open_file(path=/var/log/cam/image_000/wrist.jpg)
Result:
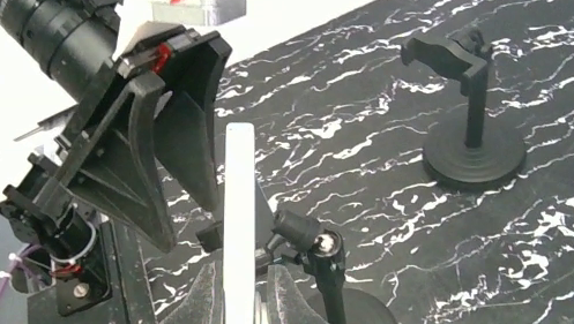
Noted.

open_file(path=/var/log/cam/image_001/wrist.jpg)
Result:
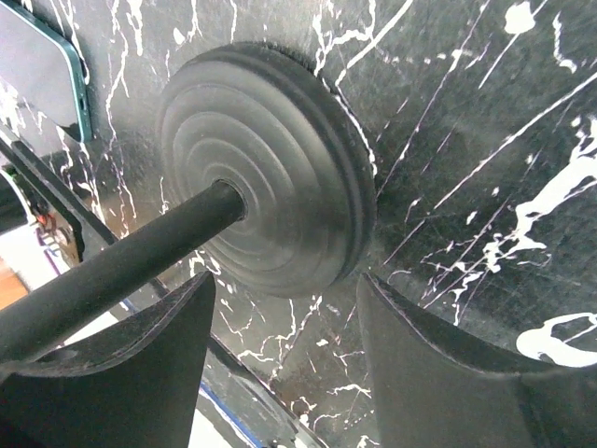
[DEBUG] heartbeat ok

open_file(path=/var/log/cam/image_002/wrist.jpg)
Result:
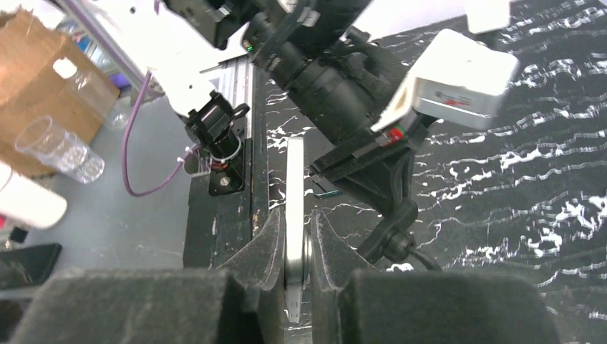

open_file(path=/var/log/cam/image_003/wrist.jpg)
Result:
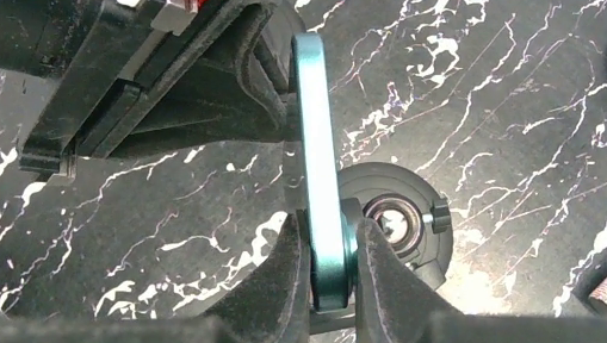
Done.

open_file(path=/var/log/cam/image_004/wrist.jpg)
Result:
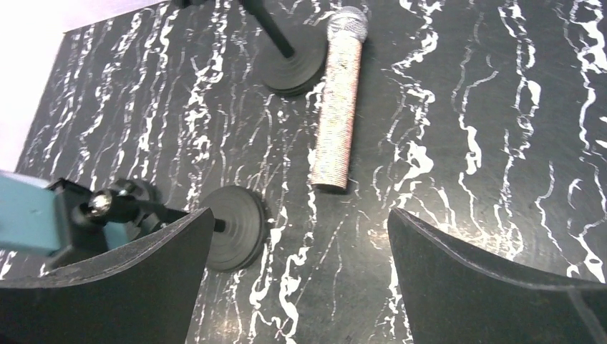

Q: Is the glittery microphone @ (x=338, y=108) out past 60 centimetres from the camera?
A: no
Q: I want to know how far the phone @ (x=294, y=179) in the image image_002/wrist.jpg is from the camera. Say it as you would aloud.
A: thirteen centimetres
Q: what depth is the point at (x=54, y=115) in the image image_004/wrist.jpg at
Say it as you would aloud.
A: sixty-eight centimetres
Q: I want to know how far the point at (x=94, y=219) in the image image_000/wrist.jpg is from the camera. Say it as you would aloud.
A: sixty-seven centimetres
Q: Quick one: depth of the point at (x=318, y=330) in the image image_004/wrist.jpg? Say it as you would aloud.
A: thirty-three centimetres
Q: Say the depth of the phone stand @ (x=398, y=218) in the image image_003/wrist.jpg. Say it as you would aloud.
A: thirty-eight centimetres
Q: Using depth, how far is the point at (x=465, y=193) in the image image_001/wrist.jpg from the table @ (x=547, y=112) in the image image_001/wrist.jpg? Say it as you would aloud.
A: three centimetres
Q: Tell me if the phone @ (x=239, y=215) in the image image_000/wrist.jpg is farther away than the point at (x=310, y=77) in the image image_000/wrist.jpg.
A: no
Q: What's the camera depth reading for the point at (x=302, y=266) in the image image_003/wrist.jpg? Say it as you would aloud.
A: eleven centimetres
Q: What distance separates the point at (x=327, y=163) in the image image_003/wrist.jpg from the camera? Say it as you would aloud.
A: twelve centimetres
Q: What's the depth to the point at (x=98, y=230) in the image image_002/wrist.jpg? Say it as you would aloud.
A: sixty-one centimetres
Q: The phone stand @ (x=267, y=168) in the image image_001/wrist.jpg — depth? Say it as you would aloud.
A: fifteen centimetres
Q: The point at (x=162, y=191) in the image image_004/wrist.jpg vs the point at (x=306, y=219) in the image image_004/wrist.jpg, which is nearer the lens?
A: the point at (x=306, y=219) in the image image_004/wrist.jpg
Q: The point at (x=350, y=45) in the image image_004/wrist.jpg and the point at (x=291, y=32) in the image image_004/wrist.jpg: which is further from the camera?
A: the point at (x=291, y=32) in the image image_004/wrist.jpg
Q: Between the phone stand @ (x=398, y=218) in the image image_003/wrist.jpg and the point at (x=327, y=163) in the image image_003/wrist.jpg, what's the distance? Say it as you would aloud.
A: twenty-seven centimetres
